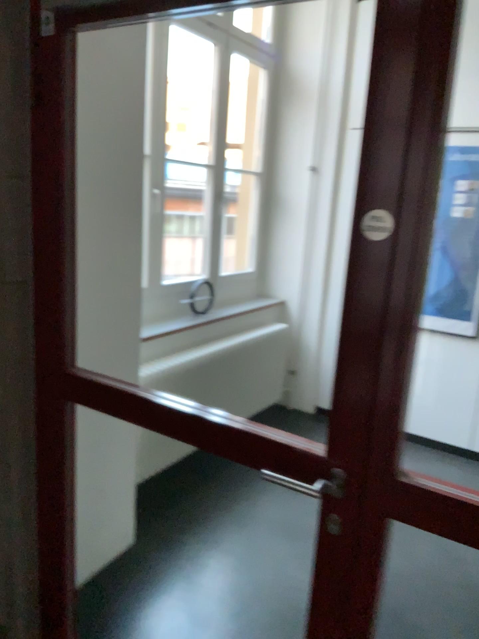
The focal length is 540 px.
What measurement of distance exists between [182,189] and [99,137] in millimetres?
2623

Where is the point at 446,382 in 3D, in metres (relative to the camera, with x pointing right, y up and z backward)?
(1.43, -0.48, -3.68)

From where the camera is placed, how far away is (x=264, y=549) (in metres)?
2.57

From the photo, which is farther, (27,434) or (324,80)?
(324,80)

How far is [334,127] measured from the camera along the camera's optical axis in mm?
3744

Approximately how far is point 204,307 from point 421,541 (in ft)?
6.33

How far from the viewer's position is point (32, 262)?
5.26 feet

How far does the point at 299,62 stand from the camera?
3873 millimetres

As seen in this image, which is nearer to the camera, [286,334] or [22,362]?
[22,362]

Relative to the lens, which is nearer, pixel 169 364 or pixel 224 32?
pixel 169 364

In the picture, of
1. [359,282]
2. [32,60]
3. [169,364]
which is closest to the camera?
[359,282]

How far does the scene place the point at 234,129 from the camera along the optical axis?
4156 mm

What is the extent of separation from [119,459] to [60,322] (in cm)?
100

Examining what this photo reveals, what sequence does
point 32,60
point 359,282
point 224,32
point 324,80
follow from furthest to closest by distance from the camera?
1. point 324,80
2. point 224,32
3. point 32,60
4. point 359,282

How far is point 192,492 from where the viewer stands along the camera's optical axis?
117 inches

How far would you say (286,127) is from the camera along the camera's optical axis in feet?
13.1

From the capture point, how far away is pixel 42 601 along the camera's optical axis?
1858 mm

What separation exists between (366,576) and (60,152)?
4.35 ft

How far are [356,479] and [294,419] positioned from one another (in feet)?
9.49

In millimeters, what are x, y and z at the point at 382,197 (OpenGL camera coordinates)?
(276, 223, -1037)

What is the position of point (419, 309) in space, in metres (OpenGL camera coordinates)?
(0.35, 0.01, -1.04)

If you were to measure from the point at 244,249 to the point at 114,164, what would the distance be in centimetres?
213

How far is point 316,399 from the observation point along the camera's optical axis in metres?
4.05
